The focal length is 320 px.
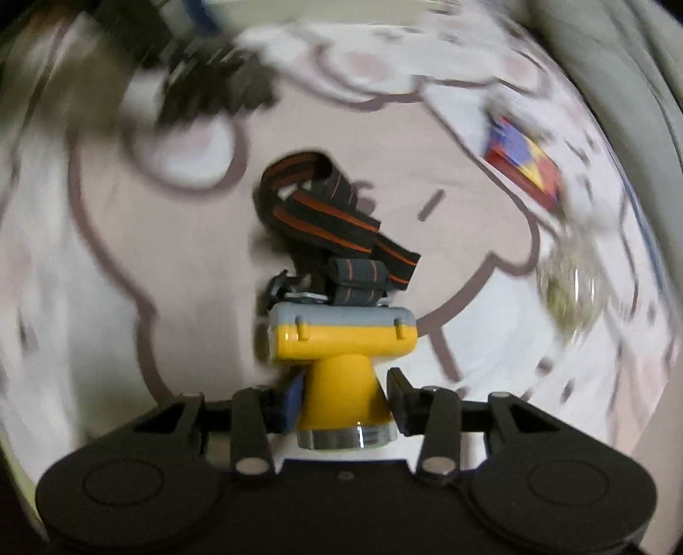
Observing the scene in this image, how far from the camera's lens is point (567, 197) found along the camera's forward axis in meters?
0.246

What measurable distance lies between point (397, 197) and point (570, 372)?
0.224 metres

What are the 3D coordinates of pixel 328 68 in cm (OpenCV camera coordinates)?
(-1.8, -19.8, 22.2)

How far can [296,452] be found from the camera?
6.27 inches

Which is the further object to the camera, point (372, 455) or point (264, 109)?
point (264, 109)

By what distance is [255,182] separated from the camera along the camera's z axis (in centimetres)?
18.8

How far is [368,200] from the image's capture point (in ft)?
0.681

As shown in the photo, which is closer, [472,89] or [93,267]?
[93,267]

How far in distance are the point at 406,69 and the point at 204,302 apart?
0.280 m

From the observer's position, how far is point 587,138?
293 millimetres

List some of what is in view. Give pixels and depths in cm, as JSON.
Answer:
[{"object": "headlamp", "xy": [341, 354], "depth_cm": 12.2}]

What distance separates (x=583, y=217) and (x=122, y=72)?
441 millimetres

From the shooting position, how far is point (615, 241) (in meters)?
0.290

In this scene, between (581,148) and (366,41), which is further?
(581,148)

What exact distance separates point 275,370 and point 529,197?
0.885ft

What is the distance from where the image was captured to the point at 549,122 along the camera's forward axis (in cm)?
28.8

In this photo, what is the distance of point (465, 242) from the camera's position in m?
0.225

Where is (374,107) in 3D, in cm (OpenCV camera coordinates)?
(2.1, -15.4, 22.6)
